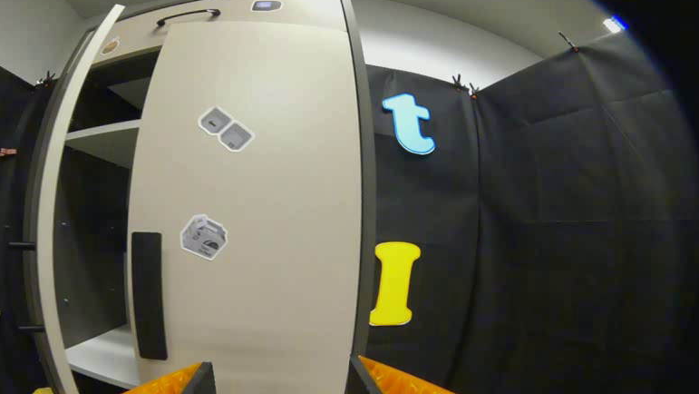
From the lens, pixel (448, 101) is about 1.19 m away.
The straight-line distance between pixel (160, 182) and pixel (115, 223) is 0.41 m.
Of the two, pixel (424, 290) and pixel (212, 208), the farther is pixel (424, 290).
